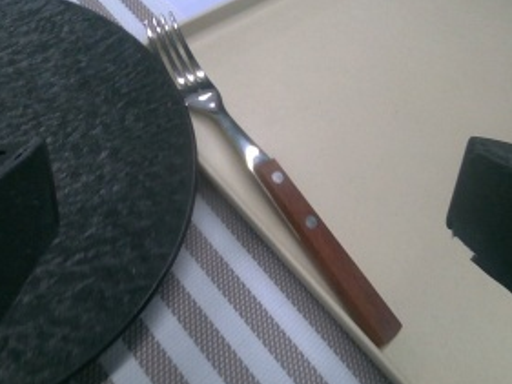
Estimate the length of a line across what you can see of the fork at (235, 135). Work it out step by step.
Real size: about 22.2 cm
Endpoints: (150, 20), (387, 341)
Size in pixels = sqrt((387 - 150)^2 + (341 - 20)^2) = 399 px
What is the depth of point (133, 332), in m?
0.166
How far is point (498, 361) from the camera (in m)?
0.184
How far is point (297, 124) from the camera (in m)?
0.228
